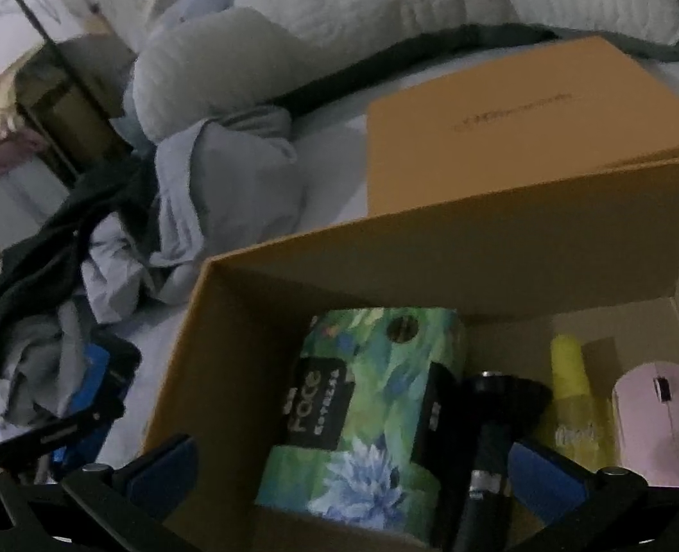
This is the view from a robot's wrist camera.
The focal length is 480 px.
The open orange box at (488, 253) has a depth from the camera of 268 mm.
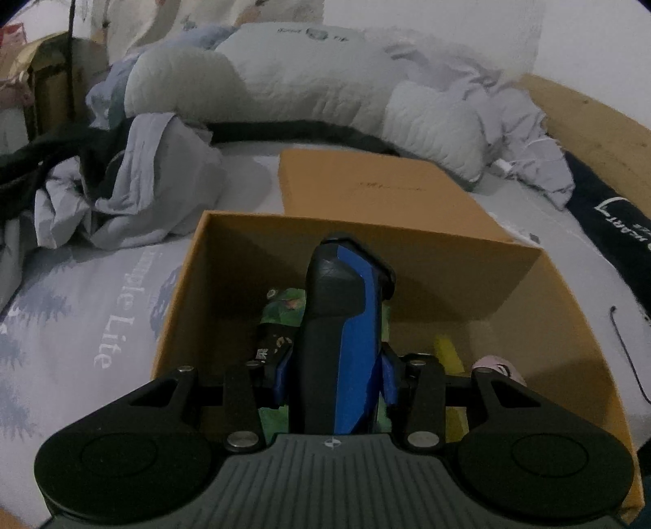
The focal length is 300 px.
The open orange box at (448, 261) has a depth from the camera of 241 mm.
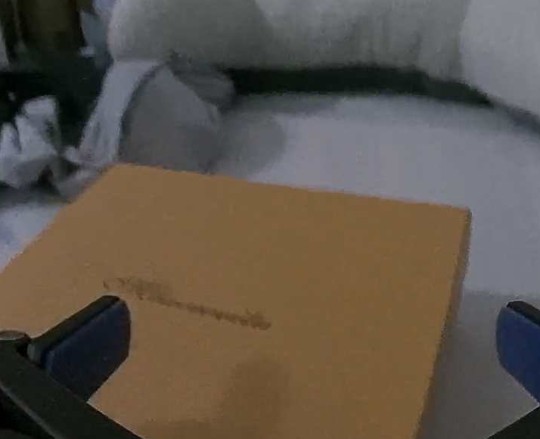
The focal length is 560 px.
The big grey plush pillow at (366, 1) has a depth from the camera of 786 mm.
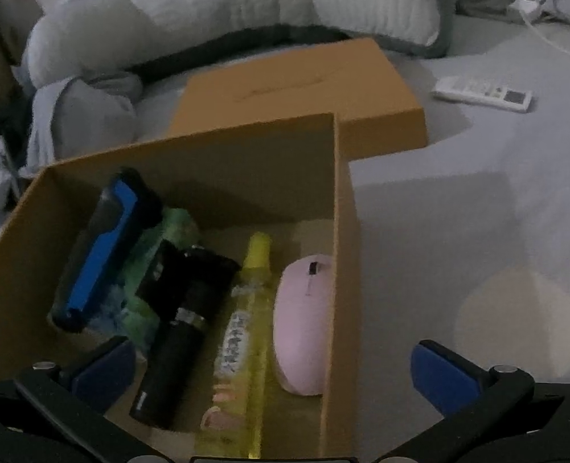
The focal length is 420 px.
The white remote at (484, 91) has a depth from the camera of 487 mm.
